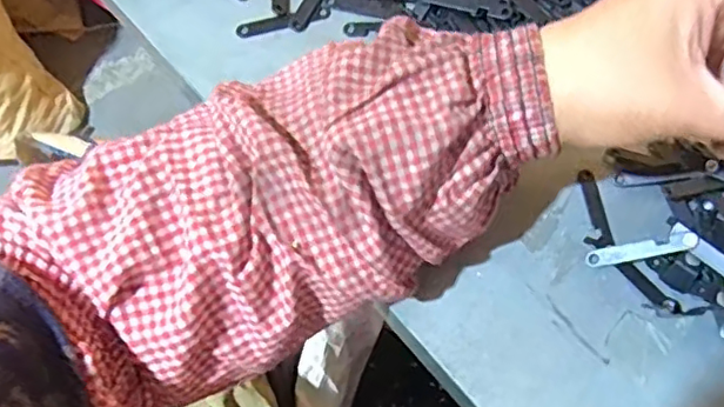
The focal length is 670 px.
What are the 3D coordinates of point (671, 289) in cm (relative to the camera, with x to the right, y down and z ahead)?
(15.0, 4.2, 30.9)

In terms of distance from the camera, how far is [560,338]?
12.02 inches

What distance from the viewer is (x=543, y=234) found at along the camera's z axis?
326 mm

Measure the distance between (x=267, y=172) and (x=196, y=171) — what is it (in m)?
0.029

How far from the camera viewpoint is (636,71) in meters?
0.240

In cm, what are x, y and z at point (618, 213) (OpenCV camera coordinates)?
(13.1, 0.5, 32.8)

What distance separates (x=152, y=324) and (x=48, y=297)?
0.037m

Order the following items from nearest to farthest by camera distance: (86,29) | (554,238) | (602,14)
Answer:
(602,14) < (554,238) < (86,29)

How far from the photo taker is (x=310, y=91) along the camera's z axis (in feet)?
0.925

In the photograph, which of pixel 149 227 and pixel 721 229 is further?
pixel 721 229

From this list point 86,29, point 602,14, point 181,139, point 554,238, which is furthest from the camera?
point 86,29

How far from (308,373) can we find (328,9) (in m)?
0.341

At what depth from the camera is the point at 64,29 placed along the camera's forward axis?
1.402 metres

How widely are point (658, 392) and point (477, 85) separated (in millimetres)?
163

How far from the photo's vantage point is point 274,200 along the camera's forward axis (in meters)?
0.272

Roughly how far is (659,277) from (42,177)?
27.9 cm

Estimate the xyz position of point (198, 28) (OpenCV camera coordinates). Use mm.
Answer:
(-90, -97, 391)

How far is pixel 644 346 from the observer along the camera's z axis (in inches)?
11.77

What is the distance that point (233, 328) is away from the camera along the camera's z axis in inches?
11.26

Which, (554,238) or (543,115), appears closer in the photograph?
(543,115)

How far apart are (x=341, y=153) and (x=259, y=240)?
5.0 centimetres

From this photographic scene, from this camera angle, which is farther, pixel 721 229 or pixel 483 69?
pixel 721 229

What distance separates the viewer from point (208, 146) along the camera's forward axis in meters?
0.279
